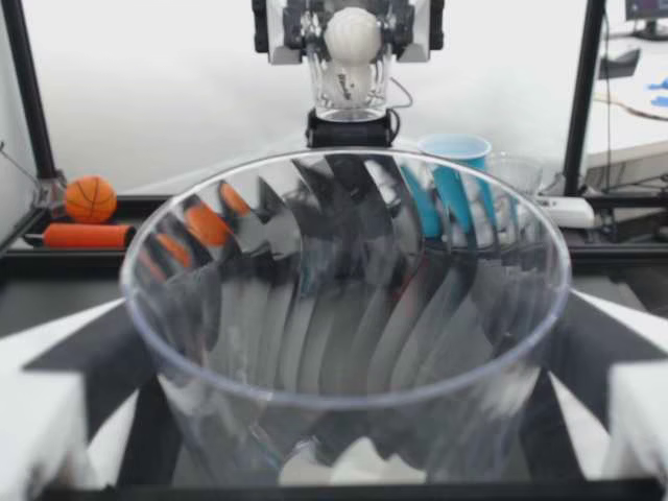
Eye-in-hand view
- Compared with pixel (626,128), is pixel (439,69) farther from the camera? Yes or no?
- No
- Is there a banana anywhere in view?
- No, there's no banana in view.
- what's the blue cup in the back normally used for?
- Holding drinks.
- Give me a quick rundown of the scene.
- A large clear ribbed cup fills the foreground, between the blurry gripper fingers. Behind it are a small orange basketball, an orange cylinder, a blue cup and another clear cup near a black frame. At the top, some robot hardware is by a clear container with white ball-like items in it.
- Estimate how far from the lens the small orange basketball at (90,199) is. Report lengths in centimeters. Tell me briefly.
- I'd estimate 88.2 cm.
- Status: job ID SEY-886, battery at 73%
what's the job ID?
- SEY-886
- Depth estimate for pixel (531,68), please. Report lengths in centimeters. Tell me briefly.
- I'd say 95.0 cm.
